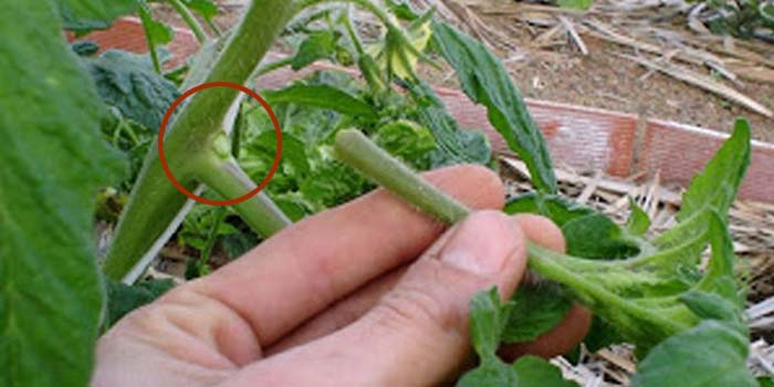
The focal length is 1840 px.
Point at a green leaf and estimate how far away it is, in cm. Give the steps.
Position in the image: (497, 101)
Endpoints: (443, 23), (554, 191)
Span in the image = sqrt((554 - 443)**2 + (191 - 23)**2) = 201 px
Physical span ~ 6.2 cm
Depth = focal length * physical span / span in the image = 1840 * 6.2 / 201 = 56.8 cm
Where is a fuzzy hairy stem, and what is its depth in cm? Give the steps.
Position in the image: (456, 212)
Endpoints: (336, 139), (675, 332)
Span in the image = sqrt((675 - 336)**2 + (332 - 139)**2) = 390 px
Physical span ~ 11.3 cm
Depth = focal length * physical span / span in the image = 1840 * 11.3 / 390 = 53.3 cm
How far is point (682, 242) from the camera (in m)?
0.517
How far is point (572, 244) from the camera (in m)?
0.554
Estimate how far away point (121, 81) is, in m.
0.586
